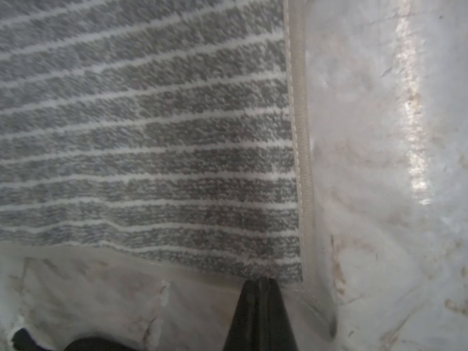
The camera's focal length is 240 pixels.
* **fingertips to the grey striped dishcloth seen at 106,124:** 101 mm
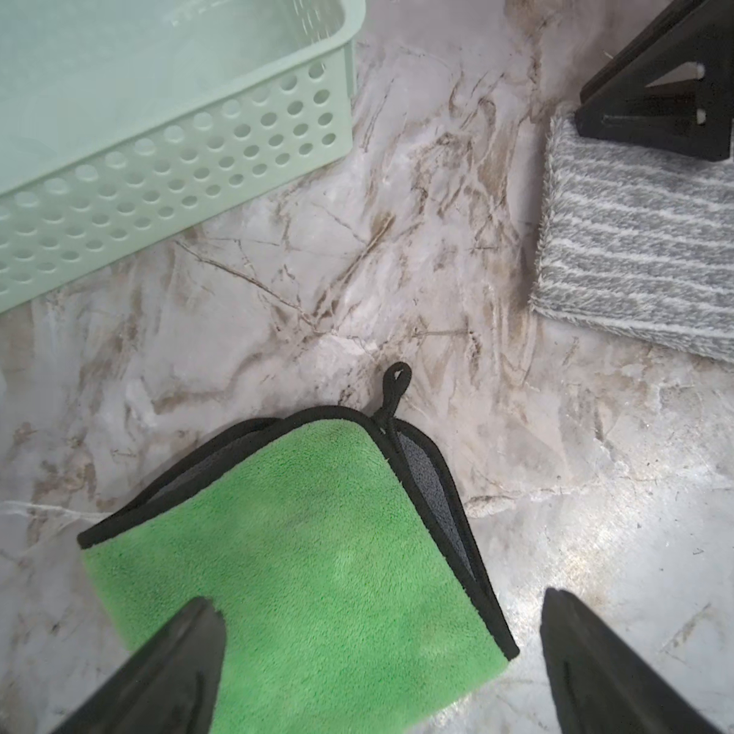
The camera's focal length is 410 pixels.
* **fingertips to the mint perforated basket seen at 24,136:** 349 mm
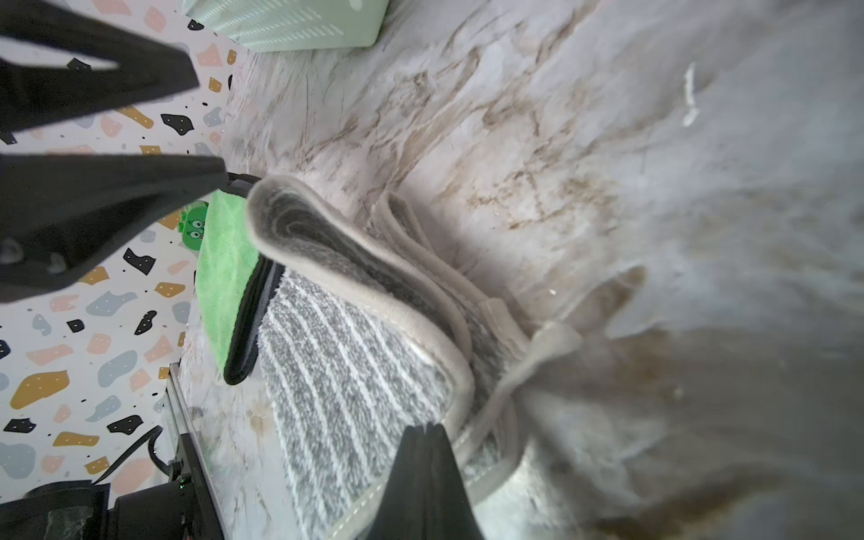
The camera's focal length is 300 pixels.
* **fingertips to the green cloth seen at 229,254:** 296 mm
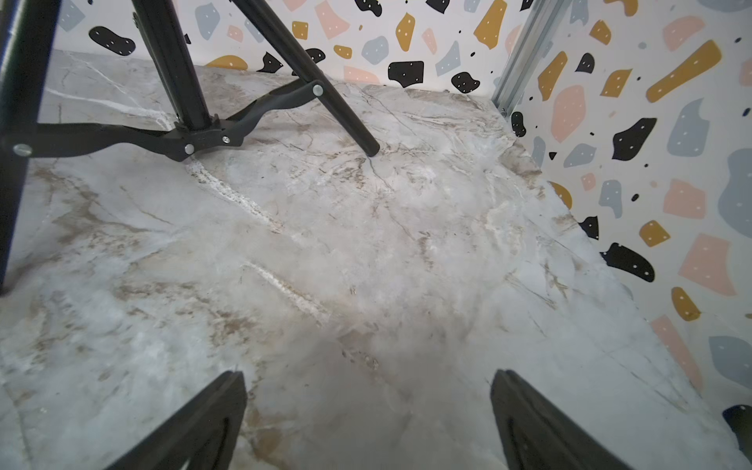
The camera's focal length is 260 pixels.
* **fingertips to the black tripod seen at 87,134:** 203 mm
